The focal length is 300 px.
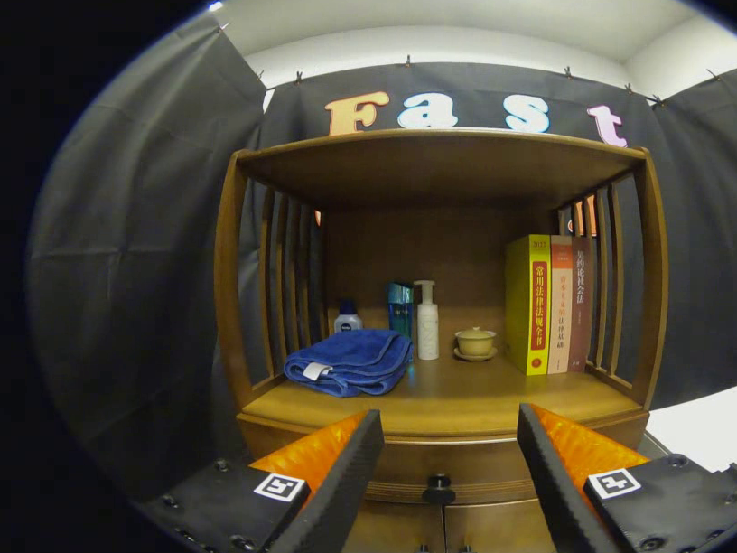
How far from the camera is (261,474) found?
0.07 metres

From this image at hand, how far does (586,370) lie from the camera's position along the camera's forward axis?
1.314 ft

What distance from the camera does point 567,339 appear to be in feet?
1.39

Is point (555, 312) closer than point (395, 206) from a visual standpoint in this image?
Yes

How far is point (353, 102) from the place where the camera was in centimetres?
85.8

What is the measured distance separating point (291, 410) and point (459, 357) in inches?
15.68

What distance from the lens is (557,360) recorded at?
42.5cm

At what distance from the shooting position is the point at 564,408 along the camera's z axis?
0.948 feet

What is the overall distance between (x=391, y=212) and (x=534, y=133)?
462 millimetres

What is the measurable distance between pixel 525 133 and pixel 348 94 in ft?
2.73

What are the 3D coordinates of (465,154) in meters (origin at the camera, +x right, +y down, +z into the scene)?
(0.127, -0.205, 0.380)

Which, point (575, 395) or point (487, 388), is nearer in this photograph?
point (575, 395)

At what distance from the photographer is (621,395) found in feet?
0.90

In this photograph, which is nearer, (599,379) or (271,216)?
(599,379)

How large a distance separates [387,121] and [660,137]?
3.287 feet

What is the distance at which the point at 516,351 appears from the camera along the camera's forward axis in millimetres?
520

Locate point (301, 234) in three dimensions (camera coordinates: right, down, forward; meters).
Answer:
(-0.150, -0.104, 0.630)
